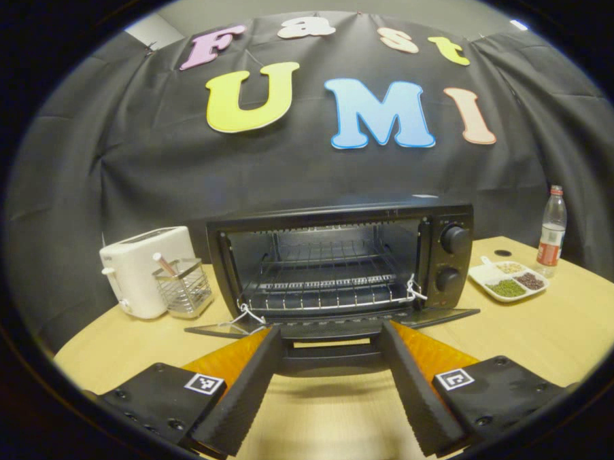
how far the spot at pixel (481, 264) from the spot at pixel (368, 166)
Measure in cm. Straight line: 46.5 cm.
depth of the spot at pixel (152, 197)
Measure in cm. Depth: 66.2 cm.
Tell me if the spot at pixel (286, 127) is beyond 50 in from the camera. No
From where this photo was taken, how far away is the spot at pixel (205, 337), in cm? The spot at pixel (205, 337) sits about 32.0 cm away.
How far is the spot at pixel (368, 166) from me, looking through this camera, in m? Roughly 0.628 m from the viewpoint.
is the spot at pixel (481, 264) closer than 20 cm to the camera No
